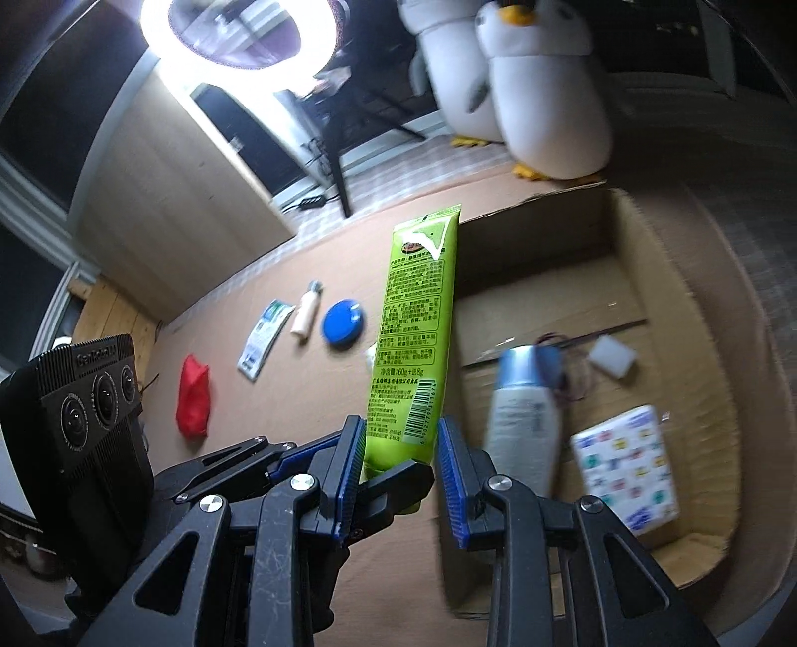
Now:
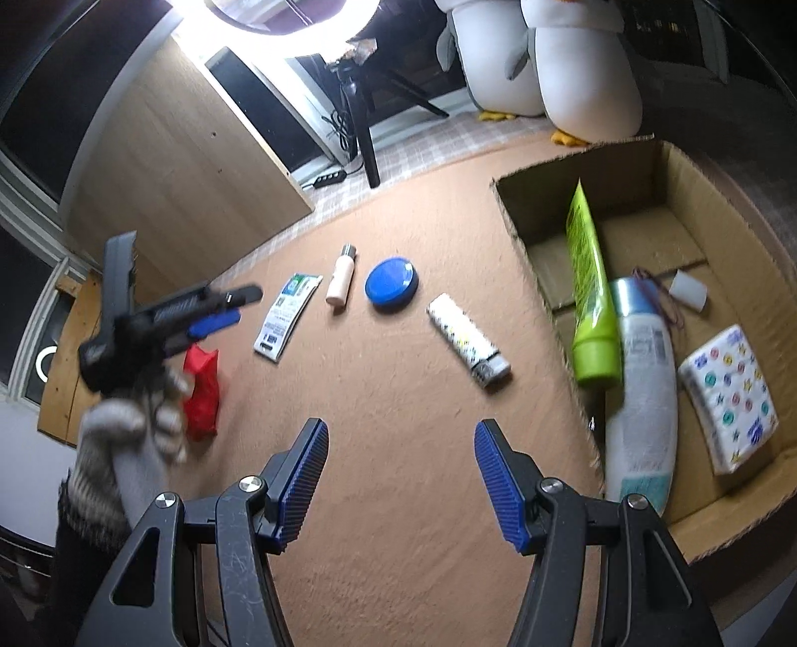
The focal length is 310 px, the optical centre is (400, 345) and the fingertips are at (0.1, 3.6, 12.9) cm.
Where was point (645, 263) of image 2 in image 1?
[570, 323]
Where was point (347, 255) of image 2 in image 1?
[313, 291]
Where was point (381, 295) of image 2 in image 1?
[332, 335]
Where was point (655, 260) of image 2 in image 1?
[585, 319]
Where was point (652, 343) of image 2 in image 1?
[529, 416]
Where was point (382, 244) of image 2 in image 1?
[344, 280]
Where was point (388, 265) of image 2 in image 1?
[341, 306]
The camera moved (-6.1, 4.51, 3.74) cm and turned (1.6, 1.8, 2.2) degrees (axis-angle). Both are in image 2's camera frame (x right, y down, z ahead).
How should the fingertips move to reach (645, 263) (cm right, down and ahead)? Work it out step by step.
Same point in image 1: (570, 323)
Lens distortion: too large to triangulate
Estimated depth: about 17.0 cm
Right of the camera: about 18.3 cm
Down from the camera: about -6.2 cm
From the fingertips = (right, down, depth) - fingertips = (18.3, -6.2, 17.0) - (0.1, 3.6, 12.9) = (18.2, -9.8, 4.1) cm
Between the fingers? no
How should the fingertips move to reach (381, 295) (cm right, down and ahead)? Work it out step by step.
Same point in image 1: (332, 335)
Lens distortion: small
With the camera's turn undone = (332, 335) rotated by (-1.6, -1.8, -2.2) degrees = (322, 346)
Shift in x = 322 - 381 = -59 px
Pixels from centre = 322 - 400 = -78 px
Depth = (focal length * move right - pixels from centre * move ahead) / shift = (310 * (-6.1) - (-78) * 3.74) / (-59) = (-1891 - (-291.72)) / (-59) = -1599.28 / (-59) = 27.1 cm
Right of the camera = (x - centre x) * depth / focal length = (381 - 400) * 27.1 / 310 = -1.7 cm
Down from the camera = (y - centre y) * depth / focal length = (295 - 345) * 27.1 / 310 = -4.4 cm
From the fingertips = (right, down, depth) - fingertips = (-1.7, -4.4, 27.1) - (0.1, 3.6, 12.9) = (-1.8, -8.0, 14.2) cm
Between the fingers? no
